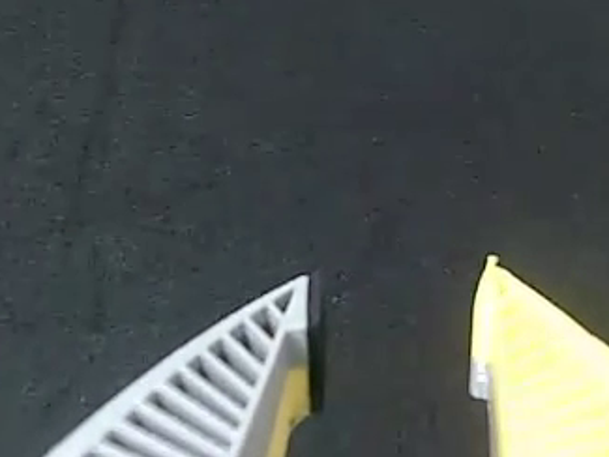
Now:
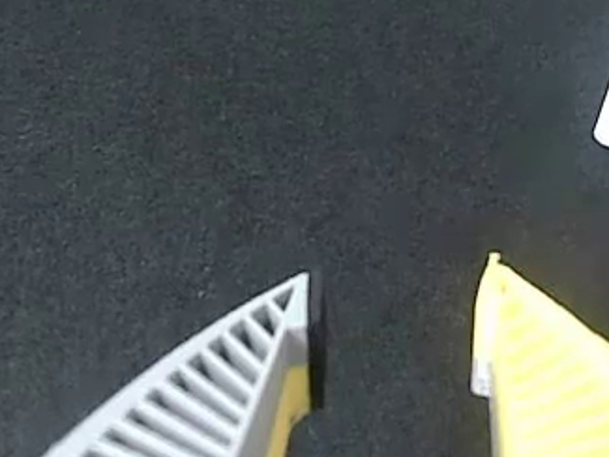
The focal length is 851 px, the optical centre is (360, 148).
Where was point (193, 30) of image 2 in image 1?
[357, 49]
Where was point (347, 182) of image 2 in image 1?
[486, 223]
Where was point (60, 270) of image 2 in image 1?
[209, 250]
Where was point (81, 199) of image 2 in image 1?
[235, 187]
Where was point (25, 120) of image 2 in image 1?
[191, 103]
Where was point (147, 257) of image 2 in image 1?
[289, 254]
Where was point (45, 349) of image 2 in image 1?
[187, 320]
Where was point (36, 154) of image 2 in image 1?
[198, 137]
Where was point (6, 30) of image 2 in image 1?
[183, 15]
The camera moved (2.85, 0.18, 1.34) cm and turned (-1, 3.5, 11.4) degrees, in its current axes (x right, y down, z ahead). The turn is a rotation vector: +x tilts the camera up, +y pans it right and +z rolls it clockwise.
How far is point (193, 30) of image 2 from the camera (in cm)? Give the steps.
Same point in image 1: (357, 49)
Lens distortion: small
With the camera's turn undone = (357, 49) rotated by (1, -3.5, -11.4) degrees = (284, 41)
Disparity in x = 284 - 193 = 91 px
Pixels from centre = 284 - 360 = -76 px
Depth = (focal length · move right - pixels from centre · move ahead) / disparity = (851 · 2.85 - (-76) · 1.34) / 91 = (2425.35 - (-101.84)) / 91 = 2527.19 / 91 = 27.8 cm
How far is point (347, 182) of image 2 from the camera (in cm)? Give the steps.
Same point in image 1: (486, 223)
Lens distortion: small
With the camera's turn undone = (486, 223) rotated by (1, -3.5, -11.4) degrees = (444, 187)
Disparity in x = 444 - 347 = 97 px
Pixels from centre = 444 - 360 = 84 px
Depth = (focal length · move right - pixels from centre · move ahead) / disparity = (851 · 2.85 - 84 · 1.34) / 97 = (2425.35 - 112.56) / 97 = 2312.79 / 97 = 23.8 cm
